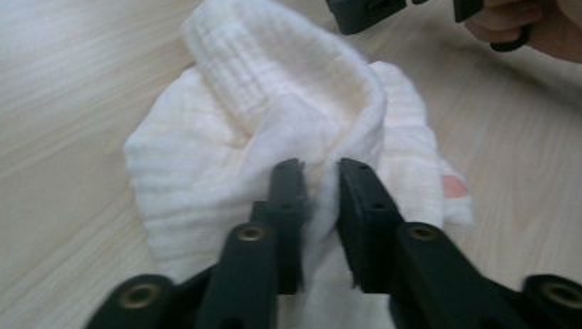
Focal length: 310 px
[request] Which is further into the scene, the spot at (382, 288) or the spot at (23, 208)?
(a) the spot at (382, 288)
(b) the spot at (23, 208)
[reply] b
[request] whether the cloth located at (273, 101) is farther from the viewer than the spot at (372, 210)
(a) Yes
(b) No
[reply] a
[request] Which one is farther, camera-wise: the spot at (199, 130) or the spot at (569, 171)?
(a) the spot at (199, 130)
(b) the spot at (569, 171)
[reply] b
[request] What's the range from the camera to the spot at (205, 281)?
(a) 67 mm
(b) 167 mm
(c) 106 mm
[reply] a
